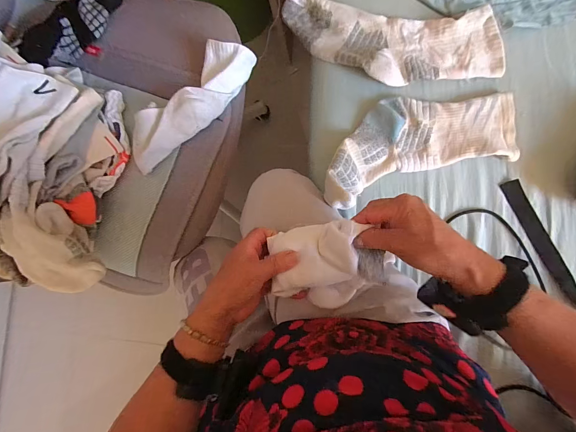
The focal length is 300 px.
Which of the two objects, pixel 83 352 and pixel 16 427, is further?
pixel 83 352

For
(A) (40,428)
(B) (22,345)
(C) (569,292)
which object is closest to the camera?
(C) (569,292)

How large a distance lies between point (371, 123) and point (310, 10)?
8.71 inches

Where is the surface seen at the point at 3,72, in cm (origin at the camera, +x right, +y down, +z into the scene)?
(-40.1, -20.3, 41.9)

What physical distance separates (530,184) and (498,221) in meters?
0.075

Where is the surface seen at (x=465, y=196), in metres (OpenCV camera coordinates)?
(0.276, -0.031, 0.462)

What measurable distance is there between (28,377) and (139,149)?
1303 millimetres

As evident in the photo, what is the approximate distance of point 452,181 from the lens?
0.467m

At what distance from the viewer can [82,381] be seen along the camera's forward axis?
1481 millimetres

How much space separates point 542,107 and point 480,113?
0.100 meters

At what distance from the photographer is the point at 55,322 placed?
51.31 inches

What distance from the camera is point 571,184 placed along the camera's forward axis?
0.442 meters

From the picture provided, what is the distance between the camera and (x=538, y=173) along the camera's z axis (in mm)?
452

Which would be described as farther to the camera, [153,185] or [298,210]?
[153,185]

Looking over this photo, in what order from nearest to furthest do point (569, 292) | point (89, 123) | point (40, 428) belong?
point (569, 292), point (89, 123), point (40, 428)

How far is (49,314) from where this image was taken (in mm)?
1261

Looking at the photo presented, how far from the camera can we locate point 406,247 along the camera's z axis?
0.975 feet

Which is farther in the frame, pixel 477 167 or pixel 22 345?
pixel 22 345

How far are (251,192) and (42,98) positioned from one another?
345mm

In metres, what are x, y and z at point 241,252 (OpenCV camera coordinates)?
(-0.055, 0.042, 0.348)

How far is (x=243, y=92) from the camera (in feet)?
1.805

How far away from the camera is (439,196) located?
467 mm

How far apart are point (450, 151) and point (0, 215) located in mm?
667
